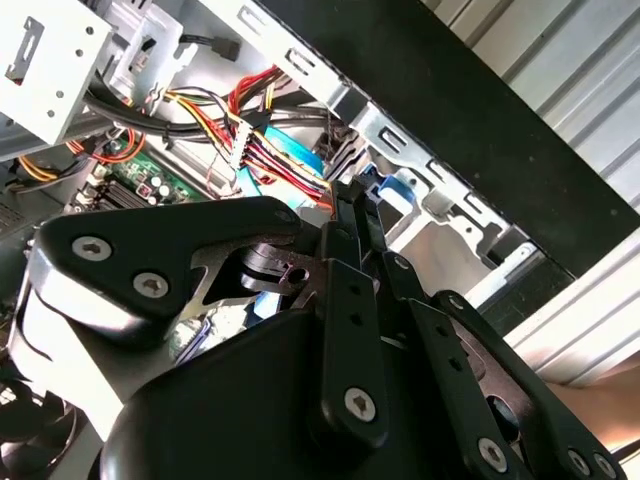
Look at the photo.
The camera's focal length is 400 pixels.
Prompt: Please report the distance between the lens and the surface at (438,116).
Options: 11.6 in | 3.0 in | 5.9 in | 1.5 in
Response: 5.9 in

Prompt: Please report the distance between the lens and the surface at (67,286).
Options: 4.2 in | 6.8 in | 1.6 in | 2.6 in
Response: 2.6 in

Prompt: Please report the distance between the lens and the surface at (469,160).
Options: 6.1 in | 4.3 in | 8.9 in
Response: 6.1 in

Prompt: Please report the distance between the lens and the surface at (453,318).
Options: 4.5 in | 2.1 in
Response: 4.5 in

